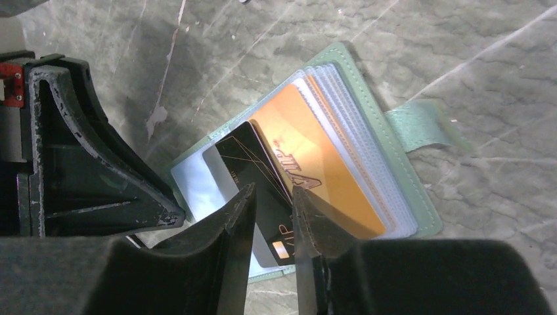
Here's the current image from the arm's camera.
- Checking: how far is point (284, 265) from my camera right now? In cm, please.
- 17.4 cm.
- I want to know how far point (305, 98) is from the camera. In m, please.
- 0.150 m.
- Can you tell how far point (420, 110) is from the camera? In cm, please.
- 13.1 cm.
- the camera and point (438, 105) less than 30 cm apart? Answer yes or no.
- Yes.
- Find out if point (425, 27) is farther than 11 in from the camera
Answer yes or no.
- No.
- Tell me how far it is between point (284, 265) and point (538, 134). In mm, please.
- 141 mm.
